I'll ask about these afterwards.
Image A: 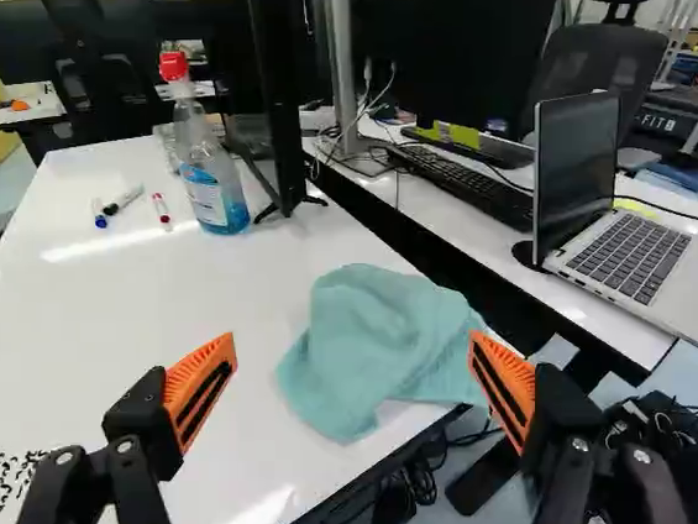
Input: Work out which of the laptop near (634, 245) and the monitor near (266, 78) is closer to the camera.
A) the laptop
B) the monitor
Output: B)
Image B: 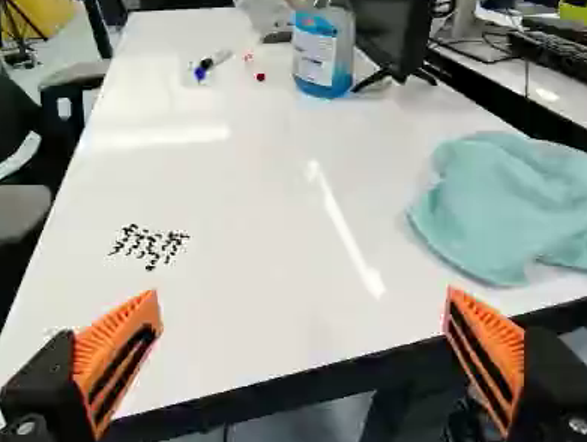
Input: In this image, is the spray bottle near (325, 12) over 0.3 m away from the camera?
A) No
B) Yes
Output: B)
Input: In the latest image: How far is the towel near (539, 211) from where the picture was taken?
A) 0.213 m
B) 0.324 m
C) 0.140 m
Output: B)
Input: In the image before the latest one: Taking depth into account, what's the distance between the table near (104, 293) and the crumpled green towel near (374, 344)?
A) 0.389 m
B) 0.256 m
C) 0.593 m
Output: A)
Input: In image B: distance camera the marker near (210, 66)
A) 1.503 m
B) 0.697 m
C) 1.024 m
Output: B)
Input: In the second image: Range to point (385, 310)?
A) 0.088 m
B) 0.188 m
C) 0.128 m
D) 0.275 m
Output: D)
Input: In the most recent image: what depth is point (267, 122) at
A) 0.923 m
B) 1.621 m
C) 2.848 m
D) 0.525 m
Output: D)
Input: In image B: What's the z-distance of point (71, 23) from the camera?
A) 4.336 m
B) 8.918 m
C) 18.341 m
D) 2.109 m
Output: A)
